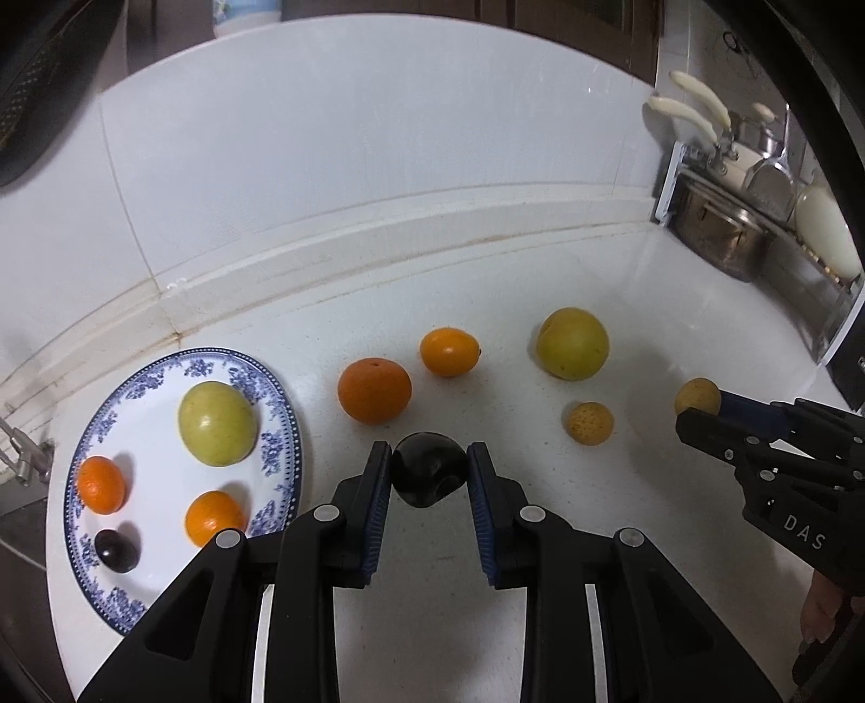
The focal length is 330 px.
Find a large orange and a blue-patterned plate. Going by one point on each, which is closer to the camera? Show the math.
Large orange: at (373, 389), depth ≈ 16.8 cm
Blue-patterned plate: at (160, 504), depth ≈ 13.7 cm
Depths: 13.7 < 16.8
Closer to the camera: blue-patterned plate
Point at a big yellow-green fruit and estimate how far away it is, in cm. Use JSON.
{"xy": [217, 423], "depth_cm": 14.3}
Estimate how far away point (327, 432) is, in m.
0.182
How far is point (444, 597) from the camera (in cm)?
12.1
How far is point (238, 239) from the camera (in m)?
0.232
